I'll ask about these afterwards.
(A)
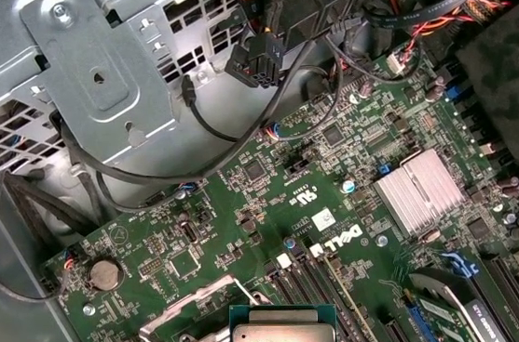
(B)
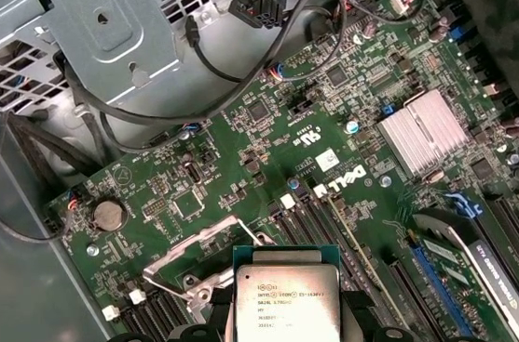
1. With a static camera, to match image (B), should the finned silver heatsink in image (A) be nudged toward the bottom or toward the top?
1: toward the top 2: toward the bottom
1
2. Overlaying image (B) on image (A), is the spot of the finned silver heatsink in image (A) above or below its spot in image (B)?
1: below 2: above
1
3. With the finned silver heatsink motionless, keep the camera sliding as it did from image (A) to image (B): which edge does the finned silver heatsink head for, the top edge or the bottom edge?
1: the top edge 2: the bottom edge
1
